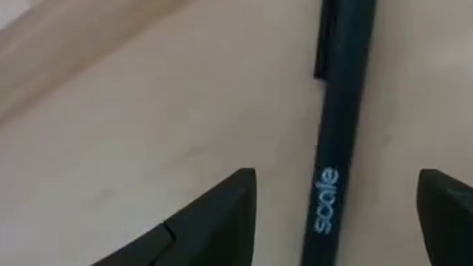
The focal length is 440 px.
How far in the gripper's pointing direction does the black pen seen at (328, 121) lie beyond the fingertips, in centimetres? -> 1.0 centimetres
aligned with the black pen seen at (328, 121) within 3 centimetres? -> Yes
